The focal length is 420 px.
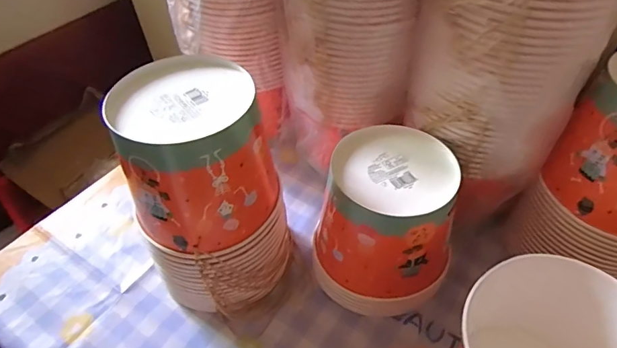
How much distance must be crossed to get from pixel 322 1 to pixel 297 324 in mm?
361

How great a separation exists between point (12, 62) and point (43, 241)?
1.736 ft

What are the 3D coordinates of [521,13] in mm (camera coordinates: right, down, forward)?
(171, -128, 332)

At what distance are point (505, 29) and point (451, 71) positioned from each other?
6.5 cm

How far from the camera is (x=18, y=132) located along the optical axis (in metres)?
1.086

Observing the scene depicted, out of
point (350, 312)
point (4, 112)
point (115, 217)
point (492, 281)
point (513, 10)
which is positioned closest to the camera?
point (513, 10)

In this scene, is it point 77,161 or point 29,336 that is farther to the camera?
point 77,161

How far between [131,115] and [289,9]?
0.203m

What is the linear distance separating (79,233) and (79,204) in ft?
0.191

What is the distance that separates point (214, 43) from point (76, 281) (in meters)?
0.351

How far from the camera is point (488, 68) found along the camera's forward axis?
36.8 centimetres

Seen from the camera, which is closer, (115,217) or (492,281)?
(492,281)

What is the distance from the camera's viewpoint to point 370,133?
466mm

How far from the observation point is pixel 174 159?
340mm

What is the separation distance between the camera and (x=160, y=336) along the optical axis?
0.488 m

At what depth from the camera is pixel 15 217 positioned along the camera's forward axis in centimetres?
107.3

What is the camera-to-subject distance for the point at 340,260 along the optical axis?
1.516ft

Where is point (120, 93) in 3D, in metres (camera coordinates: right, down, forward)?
(-0.173, -0.074, 0.384)

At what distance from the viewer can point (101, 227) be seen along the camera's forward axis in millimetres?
597

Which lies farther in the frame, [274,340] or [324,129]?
[324,129]

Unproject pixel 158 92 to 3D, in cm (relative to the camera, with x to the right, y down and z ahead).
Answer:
(-14.2, -7.7, 39.4)

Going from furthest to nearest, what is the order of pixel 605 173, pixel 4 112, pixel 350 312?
pixel 4 112
pixel 350 312
pixel 605 173

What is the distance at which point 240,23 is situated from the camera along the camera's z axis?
0.514 m
